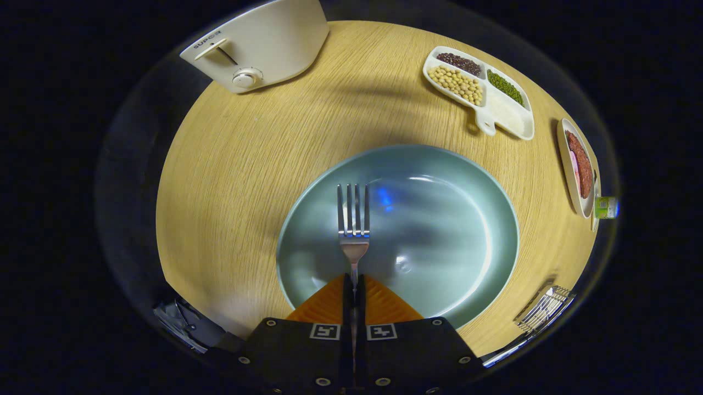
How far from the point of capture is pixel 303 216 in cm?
13.1

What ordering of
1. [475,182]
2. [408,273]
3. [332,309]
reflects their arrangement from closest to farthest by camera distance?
[332,309]
[475,182]
[408,273]

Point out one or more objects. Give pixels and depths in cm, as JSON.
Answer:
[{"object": "plate", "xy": [467, 264], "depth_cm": 13.7}, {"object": "round wooden table", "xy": [247, 164], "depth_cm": 16.3}]

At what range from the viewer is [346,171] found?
0.424 feet

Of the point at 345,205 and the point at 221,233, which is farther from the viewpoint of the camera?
the point at 221,233

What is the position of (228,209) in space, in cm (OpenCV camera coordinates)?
(-14.3, 0.6, 16.4)

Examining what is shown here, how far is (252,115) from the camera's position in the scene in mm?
165

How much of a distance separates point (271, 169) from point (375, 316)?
0.167 metres

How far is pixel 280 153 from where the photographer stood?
16.2 cm

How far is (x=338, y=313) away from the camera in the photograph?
8.3 cm

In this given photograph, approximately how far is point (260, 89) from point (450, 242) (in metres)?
0.302

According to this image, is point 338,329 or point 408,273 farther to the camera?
point 408,273

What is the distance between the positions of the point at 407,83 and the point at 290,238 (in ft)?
0.712

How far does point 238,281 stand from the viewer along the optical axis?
0.163 m

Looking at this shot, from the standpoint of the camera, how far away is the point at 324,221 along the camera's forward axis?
143 millimetres

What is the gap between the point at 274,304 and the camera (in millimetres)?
160

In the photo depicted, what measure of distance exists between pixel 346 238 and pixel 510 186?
7.20 inches

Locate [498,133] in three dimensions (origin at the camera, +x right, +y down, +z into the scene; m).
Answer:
(0.163, -0.094, 0.141)
